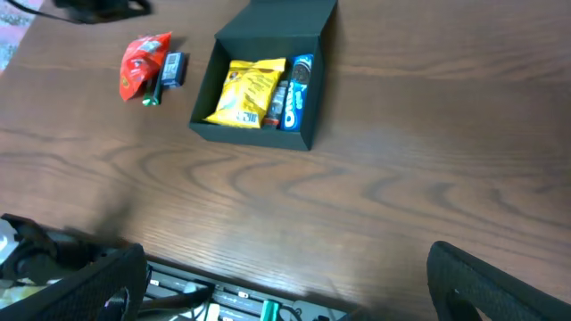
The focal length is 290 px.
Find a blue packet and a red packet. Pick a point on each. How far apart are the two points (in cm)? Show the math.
Blue packet: at (292, 115), depth ≈ 47.7 cm
Red packet: at (145, 53), depth ≈ 61.3 cm
Gap across the image ≈ 34.4 cm
Depth gap = 61.3 - 47.7 = 13.6 cm
Straight-line distance = sqrt(gap across the image^2 + depth gap^2) = sqrt(34.4^2 + 13.6^2) = 37.0 cm
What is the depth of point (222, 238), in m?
0.49
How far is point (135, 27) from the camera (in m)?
0.73
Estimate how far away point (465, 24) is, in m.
0.50
